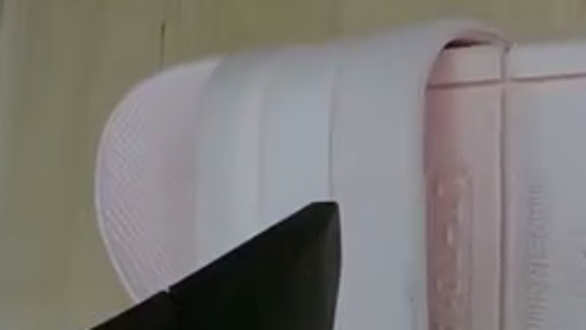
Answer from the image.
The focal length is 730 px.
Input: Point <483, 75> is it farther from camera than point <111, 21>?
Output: Nope.
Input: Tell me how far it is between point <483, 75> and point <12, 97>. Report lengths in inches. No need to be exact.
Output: 8
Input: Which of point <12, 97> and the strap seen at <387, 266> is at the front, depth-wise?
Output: strap seen at <387, 266>
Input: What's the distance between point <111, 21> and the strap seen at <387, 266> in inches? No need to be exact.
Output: 6
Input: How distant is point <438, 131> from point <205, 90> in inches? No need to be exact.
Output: 3
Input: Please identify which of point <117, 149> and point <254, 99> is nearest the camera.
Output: point <254, 99>
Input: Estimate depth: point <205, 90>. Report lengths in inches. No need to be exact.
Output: 8
